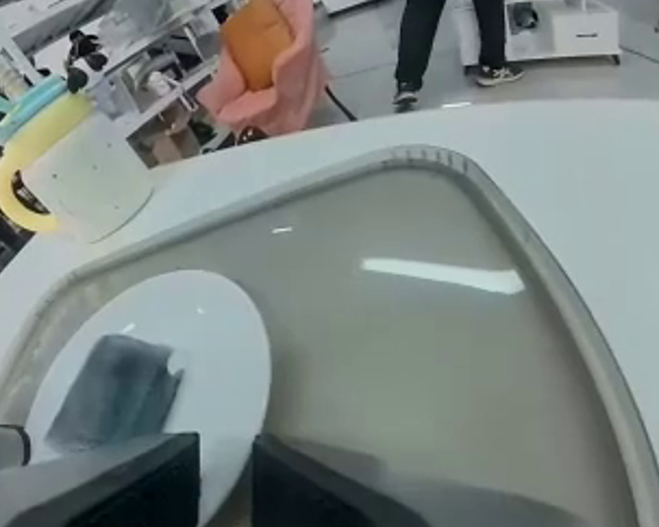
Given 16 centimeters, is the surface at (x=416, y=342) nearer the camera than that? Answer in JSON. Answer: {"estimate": true}
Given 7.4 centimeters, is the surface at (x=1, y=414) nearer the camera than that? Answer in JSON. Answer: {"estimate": false}
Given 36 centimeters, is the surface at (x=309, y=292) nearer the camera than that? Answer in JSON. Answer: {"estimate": true}
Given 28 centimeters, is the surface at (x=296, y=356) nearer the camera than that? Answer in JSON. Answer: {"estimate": true}
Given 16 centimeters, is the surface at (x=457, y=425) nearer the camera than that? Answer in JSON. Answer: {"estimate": true}
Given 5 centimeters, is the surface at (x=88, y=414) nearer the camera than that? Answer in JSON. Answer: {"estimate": false}
